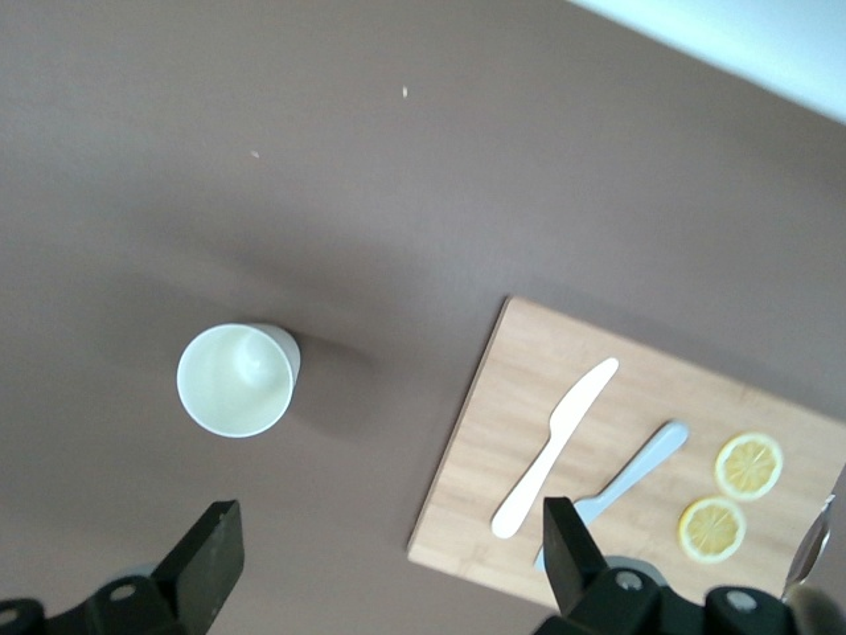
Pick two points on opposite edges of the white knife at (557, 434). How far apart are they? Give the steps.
Real size: about 17.0 cm
Endpoints: (495, 535), (602, 362)
Size in the image = sqrt((602 - 495)^2 + (535 - 362)^2) = 203 px
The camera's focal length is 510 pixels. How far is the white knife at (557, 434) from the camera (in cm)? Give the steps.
Depth = focal length * real size / size in the image = 510 * 17.0 / 203 = 42.7 cm
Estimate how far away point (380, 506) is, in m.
0.436
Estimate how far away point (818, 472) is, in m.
0.443
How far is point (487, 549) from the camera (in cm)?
43.2
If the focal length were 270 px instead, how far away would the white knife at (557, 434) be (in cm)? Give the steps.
Depth = focal length * real size / size in the image = 270 * 17.0 / 203 = 22.6 cm
